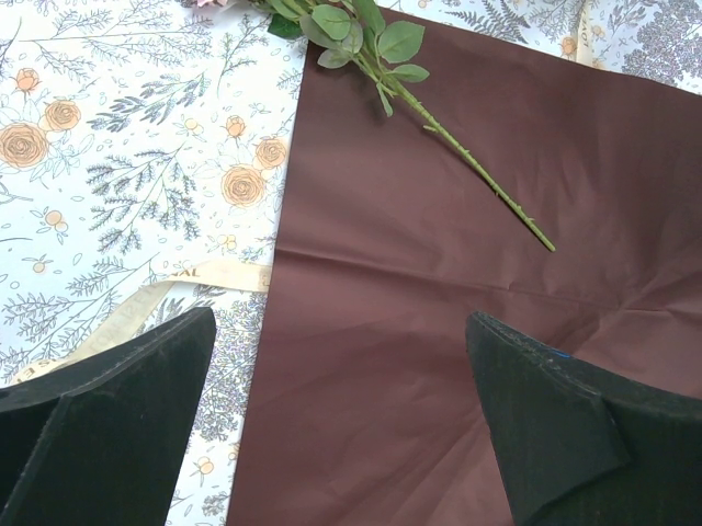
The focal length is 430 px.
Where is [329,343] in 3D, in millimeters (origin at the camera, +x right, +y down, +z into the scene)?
(-11, 69, 386)

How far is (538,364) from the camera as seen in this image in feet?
0.31

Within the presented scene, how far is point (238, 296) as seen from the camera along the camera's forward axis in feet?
1.24

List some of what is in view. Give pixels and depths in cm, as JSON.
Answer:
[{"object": "paper", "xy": [439, 219], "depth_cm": 42.0}]

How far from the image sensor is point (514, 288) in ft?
1.42

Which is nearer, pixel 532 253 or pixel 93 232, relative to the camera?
pixel 93 232

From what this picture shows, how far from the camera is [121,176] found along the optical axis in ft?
1.20

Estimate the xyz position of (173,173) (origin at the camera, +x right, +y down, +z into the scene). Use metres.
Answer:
(-0.147, -0.082, 0.374)

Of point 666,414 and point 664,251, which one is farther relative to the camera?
point 664,251

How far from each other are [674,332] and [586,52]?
32.2 centimetres

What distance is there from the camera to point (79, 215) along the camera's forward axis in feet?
1.17

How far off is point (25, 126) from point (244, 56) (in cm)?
19.4

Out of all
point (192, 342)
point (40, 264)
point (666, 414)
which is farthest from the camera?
point (40, 264)

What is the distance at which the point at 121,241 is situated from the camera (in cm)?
36.2

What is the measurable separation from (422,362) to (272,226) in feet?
0.62

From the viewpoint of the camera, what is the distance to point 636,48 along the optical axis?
489mm

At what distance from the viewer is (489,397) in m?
0.13

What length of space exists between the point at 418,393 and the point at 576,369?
32.5 centimetres
